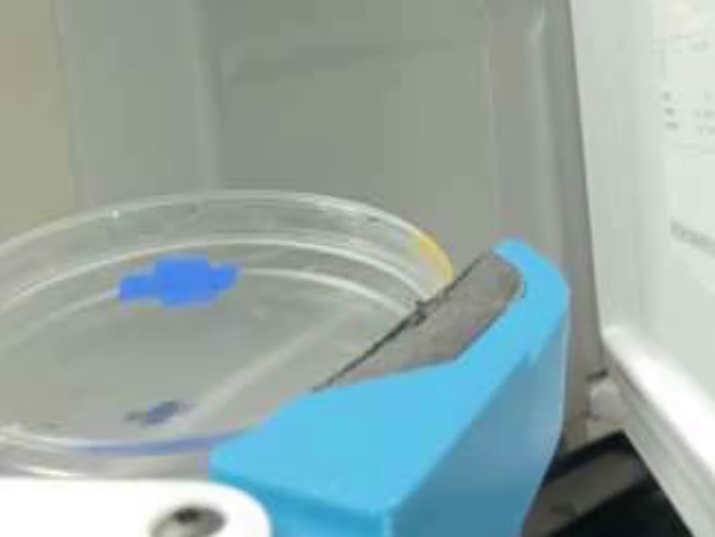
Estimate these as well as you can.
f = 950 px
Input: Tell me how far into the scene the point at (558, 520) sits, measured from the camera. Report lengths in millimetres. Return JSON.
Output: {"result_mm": 363}
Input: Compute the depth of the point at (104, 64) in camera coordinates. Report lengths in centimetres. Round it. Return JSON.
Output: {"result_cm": 55}
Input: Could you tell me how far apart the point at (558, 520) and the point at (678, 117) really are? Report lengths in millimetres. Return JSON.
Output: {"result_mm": 175}
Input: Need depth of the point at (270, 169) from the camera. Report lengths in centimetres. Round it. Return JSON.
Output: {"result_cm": 55}
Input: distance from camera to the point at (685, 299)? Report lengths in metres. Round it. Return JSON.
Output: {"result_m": 0.28}
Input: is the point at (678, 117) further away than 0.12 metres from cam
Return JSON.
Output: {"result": true}
